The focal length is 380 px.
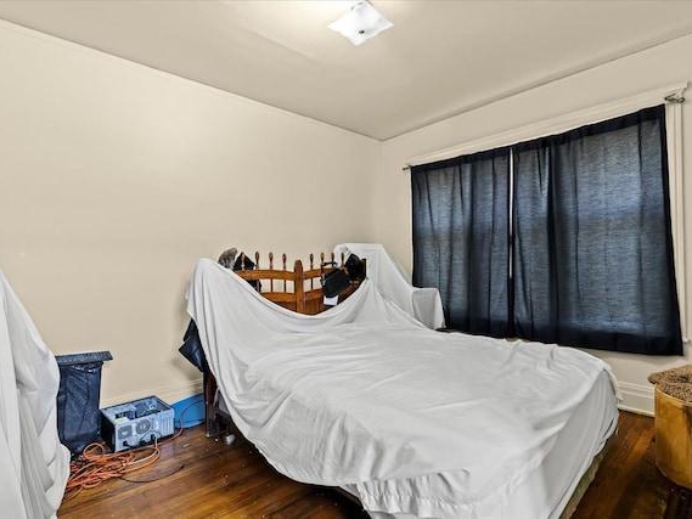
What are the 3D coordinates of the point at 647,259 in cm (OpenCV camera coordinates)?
(224, 0, 275)

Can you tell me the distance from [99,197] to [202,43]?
52.7 inches

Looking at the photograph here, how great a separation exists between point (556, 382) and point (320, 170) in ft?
10.2

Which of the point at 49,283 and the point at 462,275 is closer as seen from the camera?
the point at 49,283

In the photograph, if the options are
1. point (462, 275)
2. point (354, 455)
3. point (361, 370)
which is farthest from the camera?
point (462, 275)

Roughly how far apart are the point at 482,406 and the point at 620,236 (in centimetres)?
219

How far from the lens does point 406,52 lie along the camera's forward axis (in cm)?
279

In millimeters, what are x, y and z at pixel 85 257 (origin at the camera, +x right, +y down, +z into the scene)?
(-1856, -17, 2751)

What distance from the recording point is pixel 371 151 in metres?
4.73

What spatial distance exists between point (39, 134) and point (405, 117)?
3.15 meters

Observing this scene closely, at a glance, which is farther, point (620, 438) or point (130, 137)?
point (130, 137)

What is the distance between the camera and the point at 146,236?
9.89 feet

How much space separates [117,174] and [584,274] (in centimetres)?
374

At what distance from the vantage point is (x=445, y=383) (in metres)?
1.85

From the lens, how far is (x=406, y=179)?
4503 mm

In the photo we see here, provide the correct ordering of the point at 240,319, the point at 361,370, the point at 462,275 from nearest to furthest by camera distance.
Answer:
the point at 361,370 → the point at 240,319 → the point at 462,275

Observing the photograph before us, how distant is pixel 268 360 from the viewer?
2.33m

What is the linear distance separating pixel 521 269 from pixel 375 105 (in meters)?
2.10

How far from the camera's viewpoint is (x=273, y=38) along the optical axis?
2611 millimetres

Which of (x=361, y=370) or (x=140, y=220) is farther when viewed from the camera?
(x=140, y=220)

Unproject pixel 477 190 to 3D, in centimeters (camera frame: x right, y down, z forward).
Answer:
(131, -69, 374)

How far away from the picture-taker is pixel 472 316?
3.74m

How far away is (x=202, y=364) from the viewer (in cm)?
270
